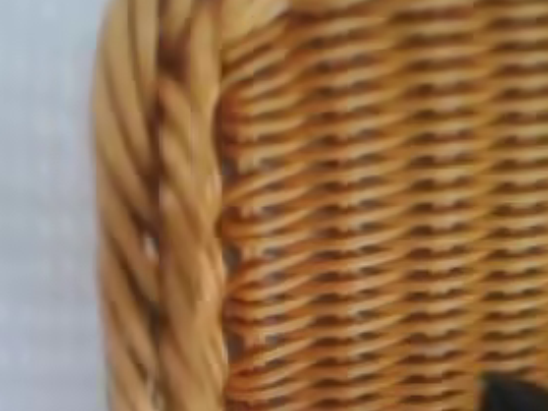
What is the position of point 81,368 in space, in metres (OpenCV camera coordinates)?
(-0.046, 0.039, 0.239)

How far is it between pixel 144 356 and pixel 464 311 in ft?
0.39

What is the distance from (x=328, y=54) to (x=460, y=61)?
32 millimetres

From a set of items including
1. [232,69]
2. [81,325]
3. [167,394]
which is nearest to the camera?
[167,394]

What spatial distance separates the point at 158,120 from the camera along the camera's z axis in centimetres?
13.3

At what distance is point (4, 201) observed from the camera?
0.728 feet

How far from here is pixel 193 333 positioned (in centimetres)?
15.2

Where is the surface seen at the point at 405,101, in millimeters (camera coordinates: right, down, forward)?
(28, -23, 227)

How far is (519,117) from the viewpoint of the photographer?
240 mm

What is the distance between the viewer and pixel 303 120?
8.67 inches

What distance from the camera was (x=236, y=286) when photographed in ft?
0.74

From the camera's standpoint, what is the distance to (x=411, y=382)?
25.2cm

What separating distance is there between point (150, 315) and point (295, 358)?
0.314ft

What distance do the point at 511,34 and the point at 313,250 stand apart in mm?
64

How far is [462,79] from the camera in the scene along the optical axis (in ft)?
0.76

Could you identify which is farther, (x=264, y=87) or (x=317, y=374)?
(x=317, y=374)

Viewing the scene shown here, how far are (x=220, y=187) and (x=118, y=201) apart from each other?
0.250ft

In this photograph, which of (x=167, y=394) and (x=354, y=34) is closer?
(x=167, y=394)

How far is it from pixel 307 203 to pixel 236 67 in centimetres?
3.5

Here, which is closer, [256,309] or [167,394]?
[167,394]

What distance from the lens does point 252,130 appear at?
21.5 cm

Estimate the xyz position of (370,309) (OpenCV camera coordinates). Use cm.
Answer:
(2.2, 2.4, 23.9)

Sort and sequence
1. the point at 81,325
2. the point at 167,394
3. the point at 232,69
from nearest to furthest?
the point at 167,394
the point at 232,69
the point at 81,325
